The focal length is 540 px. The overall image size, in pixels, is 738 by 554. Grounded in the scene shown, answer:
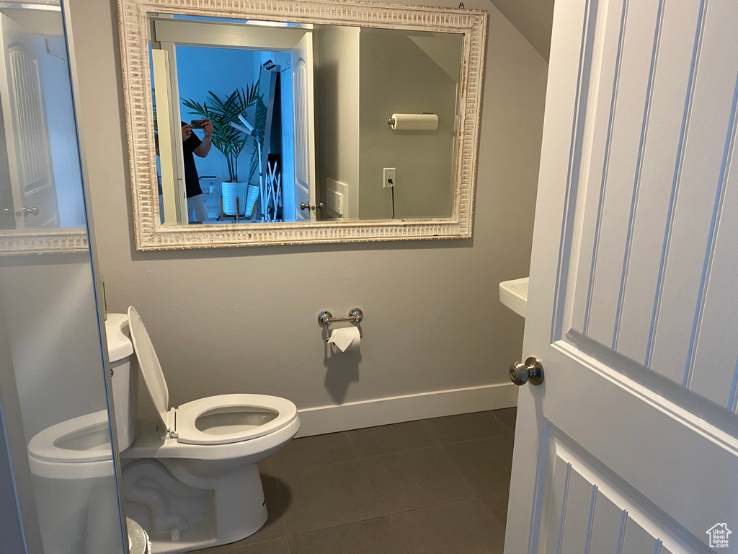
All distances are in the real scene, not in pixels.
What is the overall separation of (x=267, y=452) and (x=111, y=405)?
1.08 meters

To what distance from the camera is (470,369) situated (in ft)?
9.14

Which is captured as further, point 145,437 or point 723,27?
point 145,437

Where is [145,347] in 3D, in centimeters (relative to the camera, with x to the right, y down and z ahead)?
(-78, 25, 189)

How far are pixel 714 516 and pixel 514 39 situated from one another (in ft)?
7.10

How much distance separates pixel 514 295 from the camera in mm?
1815

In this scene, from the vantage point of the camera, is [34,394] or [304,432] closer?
[34,394]

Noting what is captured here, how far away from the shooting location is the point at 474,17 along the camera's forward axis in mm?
2297

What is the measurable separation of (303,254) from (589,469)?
1590 millimetres

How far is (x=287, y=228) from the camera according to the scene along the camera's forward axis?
7.49 feet

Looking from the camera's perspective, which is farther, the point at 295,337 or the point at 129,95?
the point at 295,337

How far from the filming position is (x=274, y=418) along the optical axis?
208cm

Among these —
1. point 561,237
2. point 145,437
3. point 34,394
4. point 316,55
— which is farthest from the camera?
point 316,55

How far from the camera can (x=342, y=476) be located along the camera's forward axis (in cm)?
228

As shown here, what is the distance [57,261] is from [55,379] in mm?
124

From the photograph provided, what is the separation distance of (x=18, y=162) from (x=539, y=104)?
2457mm

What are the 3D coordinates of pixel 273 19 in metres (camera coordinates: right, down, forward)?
(-0.37, -1.00, 2.08)

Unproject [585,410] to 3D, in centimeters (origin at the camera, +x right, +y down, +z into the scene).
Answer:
(40, 25, 99)

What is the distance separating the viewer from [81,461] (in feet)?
1.92

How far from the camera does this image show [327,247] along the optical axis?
2.38m

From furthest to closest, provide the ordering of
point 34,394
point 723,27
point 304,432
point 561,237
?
point 304,432 → point 561,237 → point 723,27 → point 34,394

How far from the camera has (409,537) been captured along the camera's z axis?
6.38 feet

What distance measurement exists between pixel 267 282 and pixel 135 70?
959 millimetres
